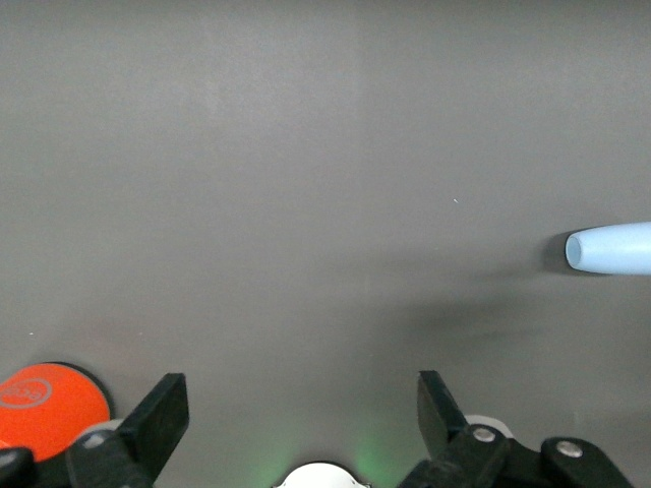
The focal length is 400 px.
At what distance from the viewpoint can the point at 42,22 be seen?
21.41 inches

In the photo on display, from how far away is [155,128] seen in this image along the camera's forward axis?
0.575 metres

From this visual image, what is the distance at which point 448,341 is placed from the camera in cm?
64.5

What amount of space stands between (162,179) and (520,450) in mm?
594

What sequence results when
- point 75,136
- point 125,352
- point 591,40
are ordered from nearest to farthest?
point 591,40, point 75,136, point 125,352

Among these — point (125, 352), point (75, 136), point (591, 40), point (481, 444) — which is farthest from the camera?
point (125, 352)

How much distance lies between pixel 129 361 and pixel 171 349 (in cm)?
7.8

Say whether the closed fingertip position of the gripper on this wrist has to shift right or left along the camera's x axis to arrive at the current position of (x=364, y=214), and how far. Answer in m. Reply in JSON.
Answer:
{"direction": "right", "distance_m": 0.065}

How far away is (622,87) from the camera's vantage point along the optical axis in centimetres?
55.2

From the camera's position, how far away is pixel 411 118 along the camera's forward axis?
56.5cm

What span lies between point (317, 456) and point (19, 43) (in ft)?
2.608

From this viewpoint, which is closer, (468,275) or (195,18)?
(195,18)

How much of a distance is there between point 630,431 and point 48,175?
1.045m

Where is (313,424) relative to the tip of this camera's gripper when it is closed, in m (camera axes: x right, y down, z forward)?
(-0.016, 0.246, 0.522)

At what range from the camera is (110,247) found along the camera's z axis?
618 millimetres

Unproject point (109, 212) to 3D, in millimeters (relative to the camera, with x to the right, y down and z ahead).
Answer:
(-339, -55, 605)

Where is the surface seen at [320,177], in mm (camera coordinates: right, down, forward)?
(-12, -106, 587)

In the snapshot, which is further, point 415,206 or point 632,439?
point 632,439

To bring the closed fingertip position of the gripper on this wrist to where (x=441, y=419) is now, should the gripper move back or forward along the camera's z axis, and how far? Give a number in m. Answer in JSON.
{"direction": "back", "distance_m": 0.048}

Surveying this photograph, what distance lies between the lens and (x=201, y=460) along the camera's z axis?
70.8cm

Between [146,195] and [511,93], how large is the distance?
0.555 meters

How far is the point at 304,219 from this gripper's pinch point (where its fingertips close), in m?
0.452

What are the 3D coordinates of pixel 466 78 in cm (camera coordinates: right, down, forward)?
(19.4, -23.9, 55.2)

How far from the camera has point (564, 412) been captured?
67.3 cm

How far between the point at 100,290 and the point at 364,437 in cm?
51.2

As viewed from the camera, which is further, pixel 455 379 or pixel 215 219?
pixel 455 379

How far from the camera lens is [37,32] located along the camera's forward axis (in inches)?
21.51
